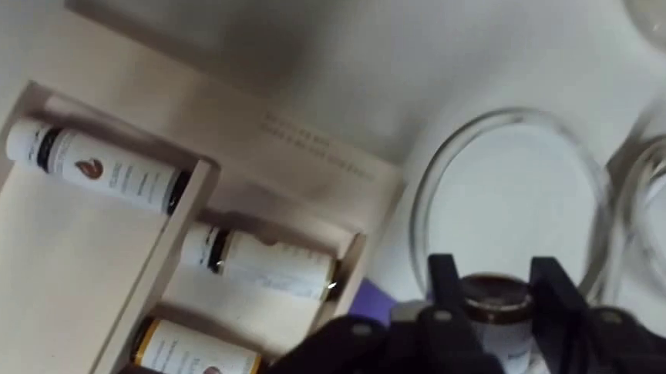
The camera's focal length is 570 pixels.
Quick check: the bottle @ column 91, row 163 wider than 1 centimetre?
yes

